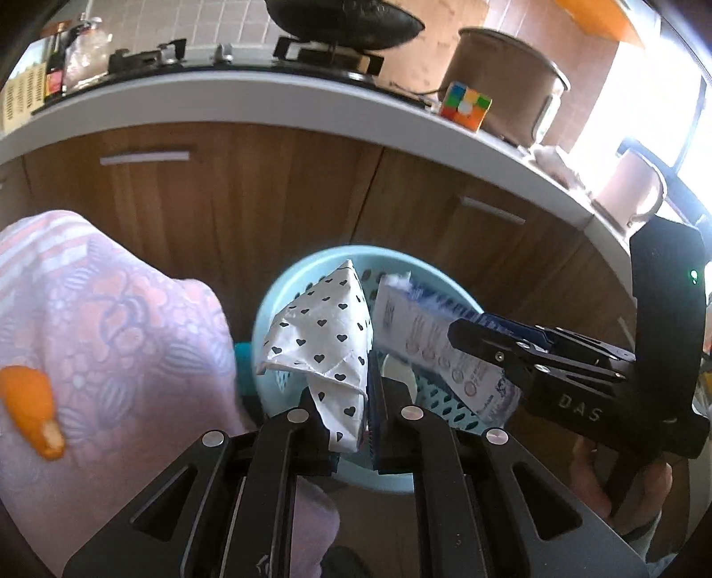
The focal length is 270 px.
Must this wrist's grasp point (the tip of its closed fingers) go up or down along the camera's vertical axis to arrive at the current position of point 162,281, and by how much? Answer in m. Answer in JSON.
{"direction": "up", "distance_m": 0.045}

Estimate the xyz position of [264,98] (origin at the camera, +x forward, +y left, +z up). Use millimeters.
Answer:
(212, 93, 197)

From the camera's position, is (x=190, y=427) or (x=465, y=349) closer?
(x=190, y=427)

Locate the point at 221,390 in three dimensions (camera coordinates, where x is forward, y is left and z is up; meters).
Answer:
(0.150, 0.085, -0.060)

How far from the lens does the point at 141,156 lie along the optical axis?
221 millimetres

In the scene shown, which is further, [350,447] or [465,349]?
[465,349]

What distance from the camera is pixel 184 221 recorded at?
318 mm

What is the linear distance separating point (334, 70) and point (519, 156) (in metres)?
0.347

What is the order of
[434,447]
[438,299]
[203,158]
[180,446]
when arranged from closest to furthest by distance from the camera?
[434,447], [180,446], [438,299], [203,158]

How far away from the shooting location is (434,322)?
0.587 ft

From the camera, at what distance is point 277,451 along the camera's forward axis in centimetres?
6.3

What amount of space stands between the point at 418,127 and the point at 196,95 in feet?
0.805

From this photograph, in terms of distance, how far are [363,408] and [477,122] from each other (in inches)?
14.38

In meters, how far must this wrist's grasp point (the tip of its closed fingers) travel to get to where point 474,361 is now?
0.077

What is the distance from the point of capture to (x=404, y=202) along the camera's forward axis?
0.354 m

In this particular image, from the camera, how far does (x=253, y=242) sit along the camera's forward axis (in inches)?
14.61

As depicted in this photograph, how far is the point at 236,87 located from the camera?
19.5cm

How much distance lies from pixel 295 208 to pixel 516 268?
437mm

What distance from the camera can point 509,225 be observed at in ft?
1.316

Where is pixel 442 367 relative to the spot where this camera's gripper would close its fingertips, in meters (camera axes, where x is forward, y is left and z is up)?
(0.046, -0.059, -0.015)

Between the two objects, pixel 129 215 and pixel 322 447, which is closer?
pixel 322 447

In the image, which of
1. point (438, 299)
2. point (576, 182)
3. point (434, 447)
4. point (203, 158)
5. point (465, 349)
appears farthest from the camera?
point (576, 182)

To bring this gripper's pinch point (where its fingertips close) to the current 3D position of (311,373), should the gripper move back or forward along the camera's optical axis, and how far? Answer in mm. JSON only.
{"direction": "back", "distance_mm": 44}

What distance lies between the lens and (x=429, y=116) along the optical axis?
0.257 metres

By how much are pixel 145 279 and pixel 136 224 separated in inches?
9.22

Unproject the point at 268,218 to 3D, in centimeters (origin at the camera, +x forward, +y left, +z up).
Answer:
(34.5, 11.9, 10.2)
